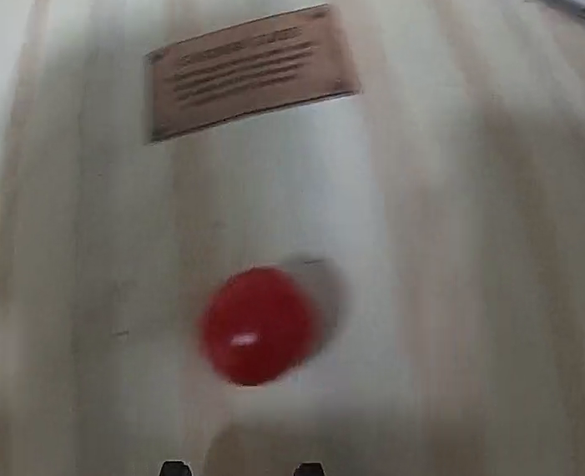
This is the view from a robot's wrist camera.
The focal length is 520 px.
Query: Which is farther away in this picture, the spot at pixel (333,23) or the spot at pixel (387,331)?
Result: The spot at pixel (333,23)
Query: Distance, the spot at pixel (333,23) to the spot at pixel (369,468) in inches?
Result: 6.2 inches
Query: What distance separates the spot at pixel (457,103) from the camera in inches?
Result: 6.5 inches
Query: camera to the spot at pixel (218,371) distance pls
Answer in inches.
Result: 5.3 inches
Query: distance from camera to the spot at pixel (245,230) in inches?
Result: 6.3 inches
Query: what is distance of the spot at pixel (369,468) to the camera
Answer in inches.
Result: 4.9 inches
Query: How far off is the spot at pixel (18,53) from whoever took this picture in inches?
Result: 8.9 inches
